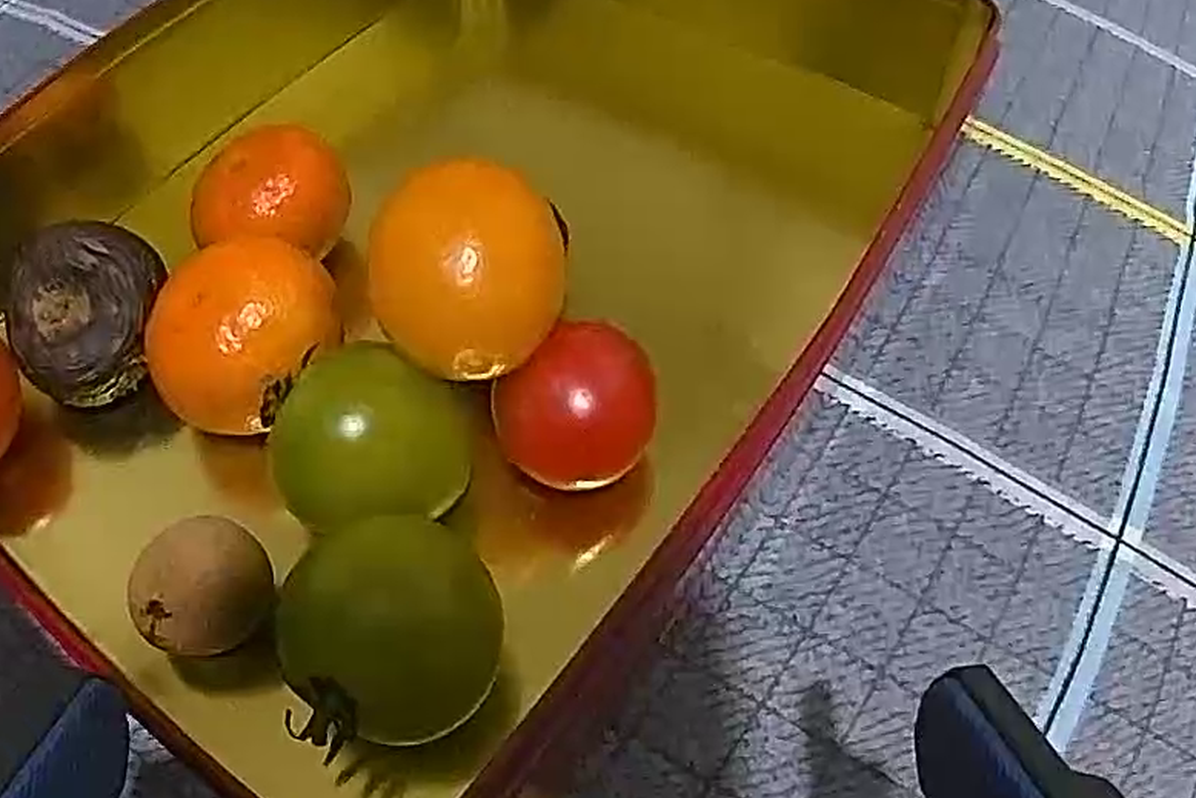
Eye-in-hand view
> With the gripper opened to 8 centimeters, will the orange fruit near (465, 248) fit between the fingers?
Yes
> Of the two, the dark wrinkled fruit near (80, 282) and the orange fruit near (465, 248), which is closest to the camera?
The orange fruit
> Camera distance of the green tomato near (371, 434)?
15 centimeters
